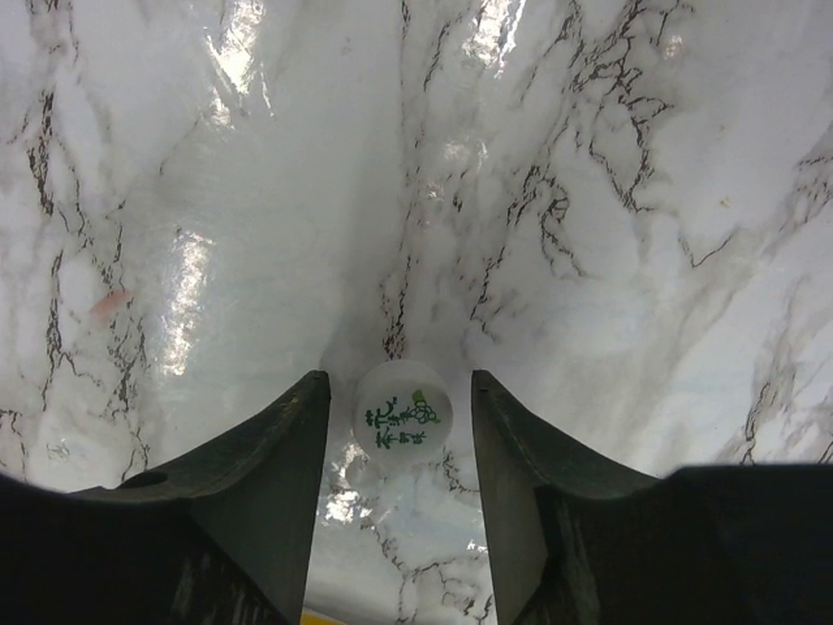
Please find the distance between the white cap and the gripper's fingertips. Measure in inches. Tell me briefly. Around 0.4 inches, I'd say.
